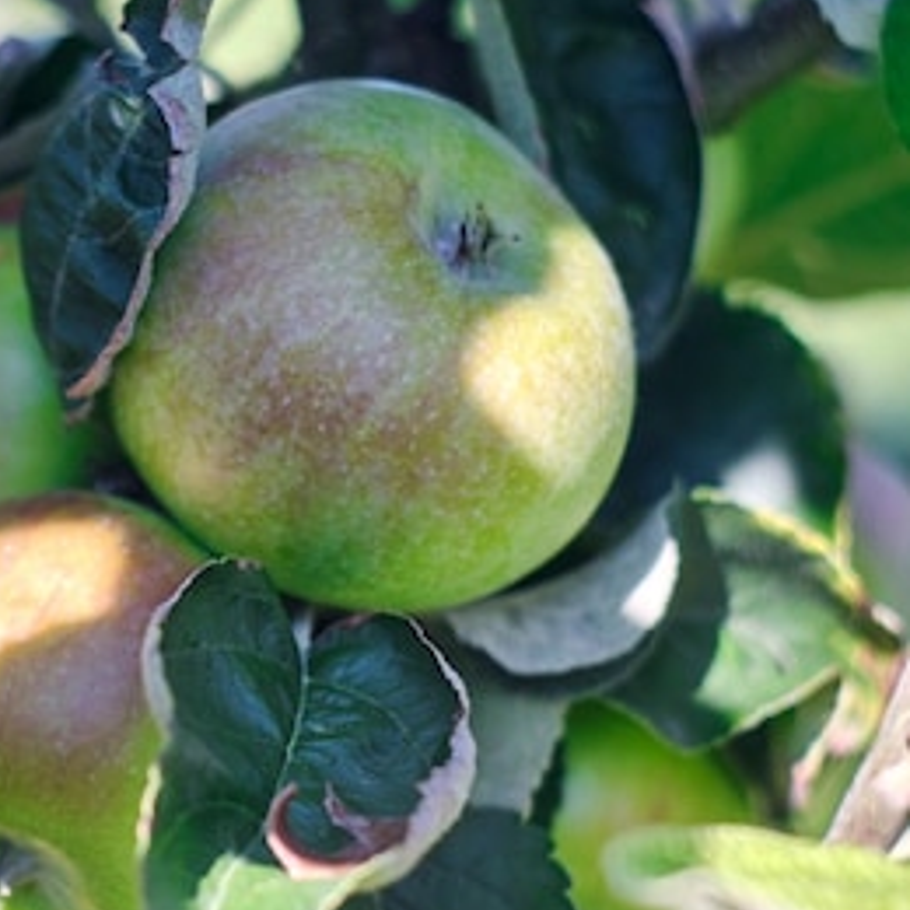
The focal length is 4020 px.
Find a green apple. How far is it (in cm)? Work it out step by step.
Location: (379, 355)
Endpoints: (267, 96), (484, 593)
Size in the image = sqrt((484 - 267)^2 + (593 - 96)^2) = 542 px
Physical size ≈ 7.3 cm
Depth = focal length * physical size / size in the image = 4020 * 7.3 / 542 = 54.1 cm
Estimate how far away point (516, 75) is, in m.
0.584
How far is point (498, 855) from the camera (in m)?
0.561
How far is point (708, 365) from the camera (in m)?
0.627
